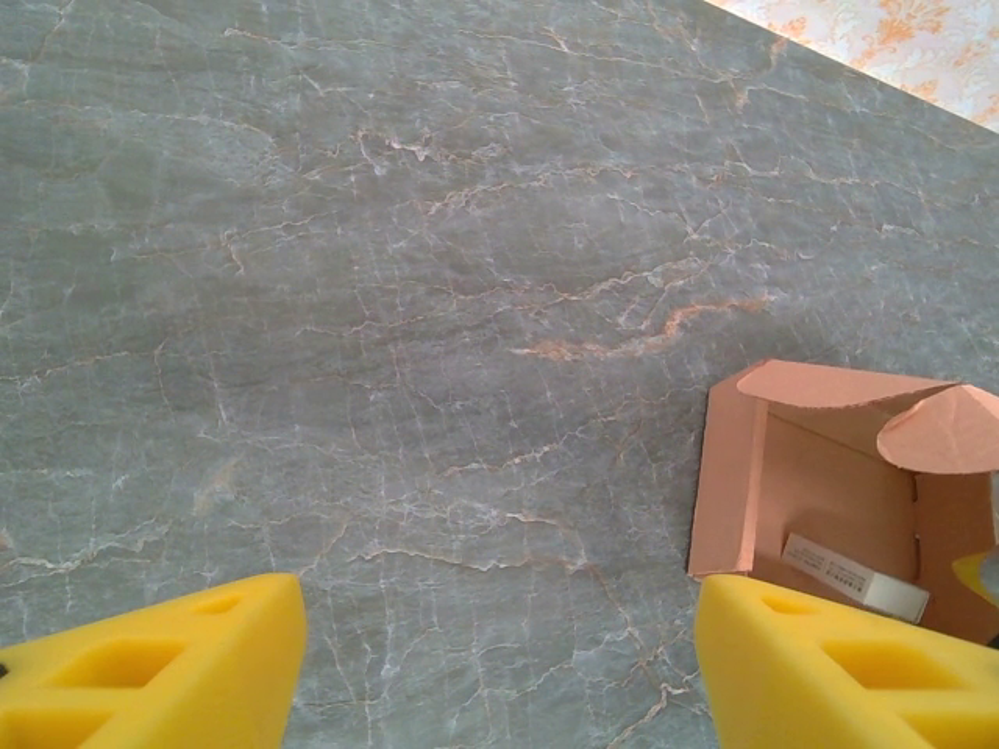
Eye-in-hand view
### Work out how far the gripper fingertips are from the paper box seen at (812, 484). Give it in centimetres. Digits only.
29.8

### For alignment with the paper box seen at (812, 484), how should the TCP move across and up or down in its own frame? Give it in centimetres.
17.1 right, 12.7 down

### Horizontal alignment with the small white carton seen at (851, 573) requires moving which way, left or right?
right

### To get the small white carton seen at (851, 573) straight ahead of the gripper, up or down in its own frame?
down

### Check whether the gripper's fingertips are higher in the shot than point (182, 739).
yes

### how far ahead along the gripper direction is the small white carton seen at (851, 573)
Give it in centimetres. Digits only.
14.0

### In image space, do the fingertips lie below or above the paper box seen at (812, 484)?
below

